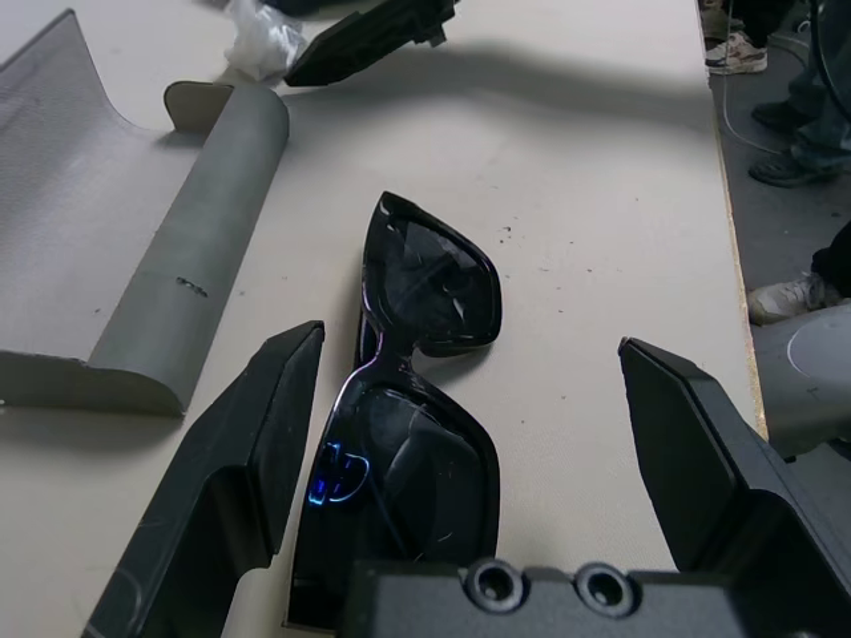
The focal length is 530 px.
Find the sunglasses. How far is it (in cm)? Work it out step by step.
Pixel: (426, 400)
Endpoints: (333, 406), (489, 439)
Span in pixels = √((489 - 333)² + (439 - 406)²) = 159 px
Real span ≈ 4.6 cm
Distance = focal length × real span / span in pixels = 530 × 4.6 / 159 = 15.3 cm
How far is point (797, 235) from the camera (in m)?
1.372
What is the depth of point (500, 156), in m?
0.252
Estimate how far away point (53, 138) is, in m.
0.204
